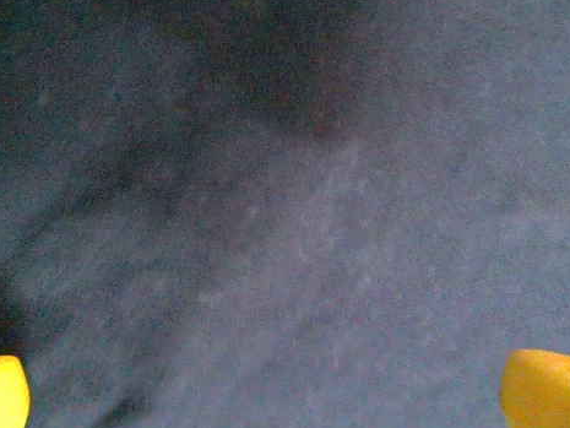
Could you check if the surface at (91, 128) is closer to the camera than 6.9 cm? Nope.
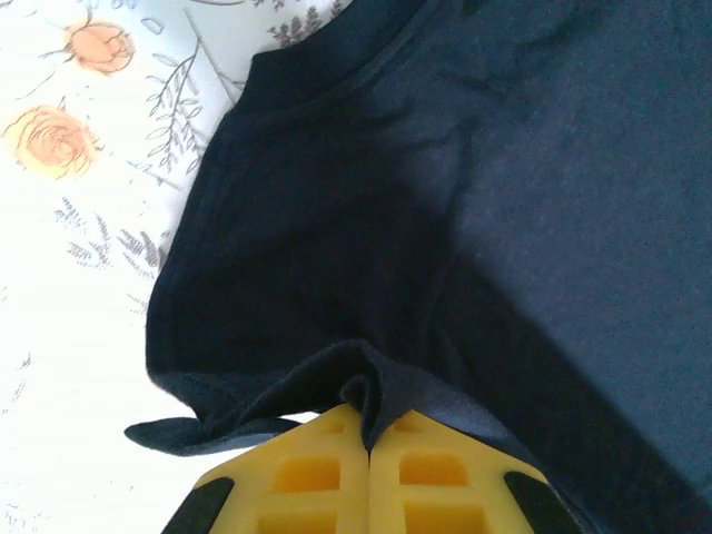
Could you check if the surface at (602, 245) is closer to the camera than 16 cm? Nope.
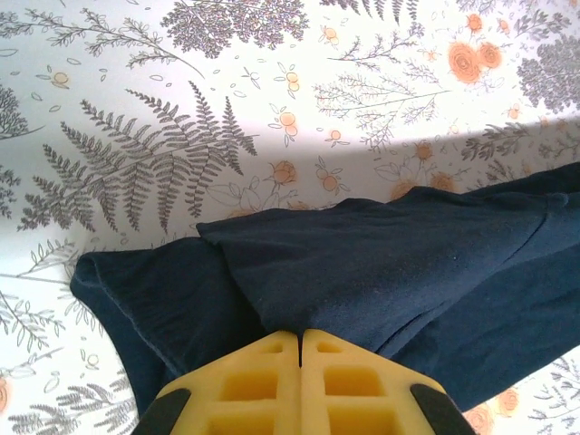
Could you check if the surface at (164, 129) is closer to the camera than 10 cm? Nope.
